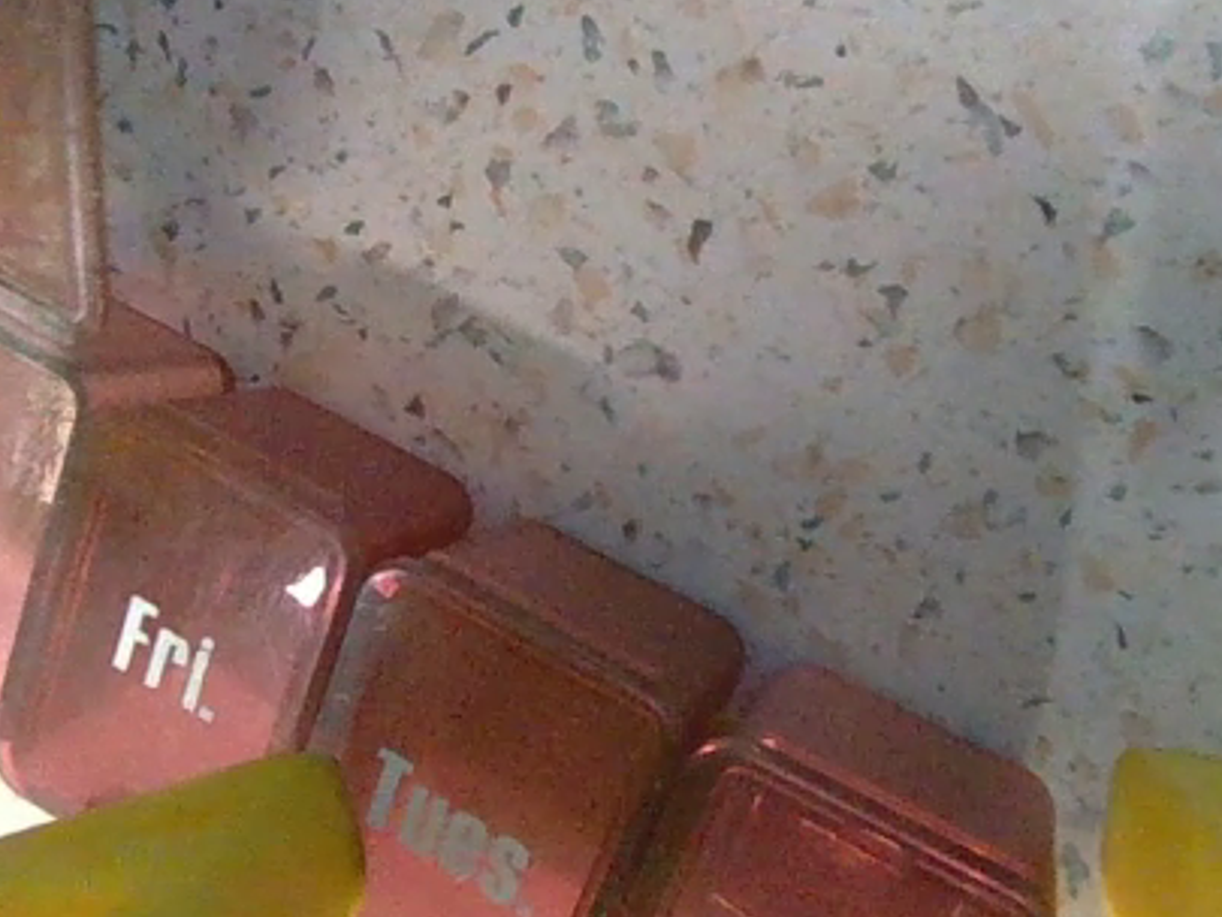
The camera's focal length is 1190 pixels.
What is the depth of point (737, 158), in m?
0.102
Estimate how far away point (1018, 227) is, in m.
0.096
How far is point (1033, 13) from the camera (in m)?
0.094
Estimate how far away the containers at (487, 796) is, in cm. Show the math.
Real size ≈ 2.6 cm
Edges: (324, 712), (622, 865)
Size in pixels = √((622 - 324)² + (865 - 712)²) = 335 px
Depth = focal length × real size / size in pixels = 1190 × 2.6 / 335 = 9.2 cm
